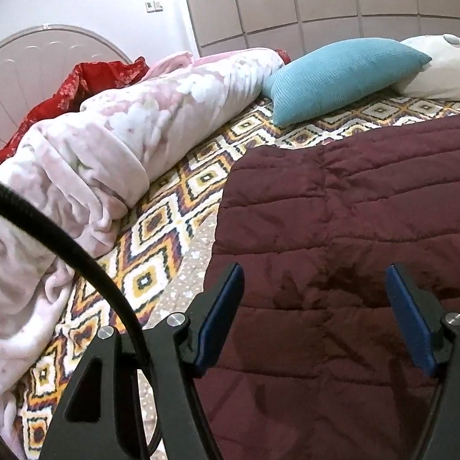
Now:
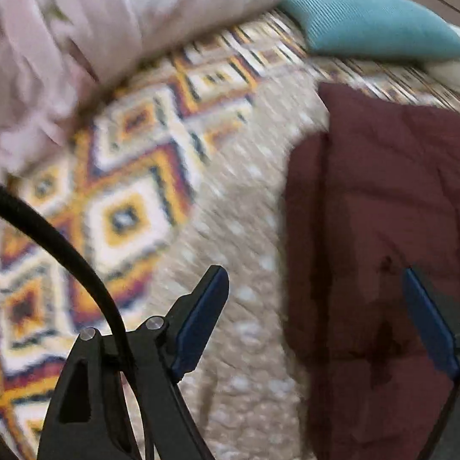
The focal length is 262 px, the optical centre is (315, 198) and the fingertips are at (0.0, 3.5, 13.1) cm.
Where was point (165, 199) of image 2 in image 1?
[167, 265]
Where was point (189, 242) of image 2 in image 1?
[174, 287]
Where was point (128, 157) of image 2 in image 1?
[148, 245]
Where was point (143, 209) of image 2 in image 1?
[154, 273]
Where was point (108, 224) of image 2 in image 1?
[135, 285]
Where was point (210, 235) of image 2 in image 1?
[187, 282]
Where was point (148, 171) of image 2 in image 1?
[159, 251]
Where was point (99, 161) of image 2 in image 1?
[131, 250]
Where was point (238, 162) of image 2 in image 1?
[209, 233]
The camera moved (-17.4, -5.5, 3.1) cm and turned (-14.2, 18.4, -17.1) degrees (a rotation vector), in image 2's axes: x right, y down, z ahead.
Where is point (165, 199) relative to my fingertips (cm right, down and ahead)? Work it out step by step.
In image 1: (167, 265)
Lens distortion: too large to triangulate
Depth by eye ≈ 20.9 cm
Right of the camera ≈ -13.6 cm
Down from the camera ≈ 0.1 cm
From the fingertips = (right, down, depth) − fingertips = (-13.6, 0.1, 20.9) − (0.0, 3.5, 13.1) = (-13.6, -3.4, 7.8) cm
Would closing now pinch that exact spot? no
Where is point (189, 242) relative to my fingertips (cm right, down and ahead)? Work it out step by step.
In image 1: (174, 287)
Lens distortion: too large to triangulate
Depth by eye ≈ 18.8 cm
Right of the camera ≈ -10.0 cm
Down from the camera ≈ 3.5 cm
From the fingertips = (right, down, depth) − fingertips = (-10.0, 3.5, 18.8) − (0.0, 3.5, 13.1) = (-10.0, 0.0, 5.7) cm
Would closing now pinch that exact spot? no
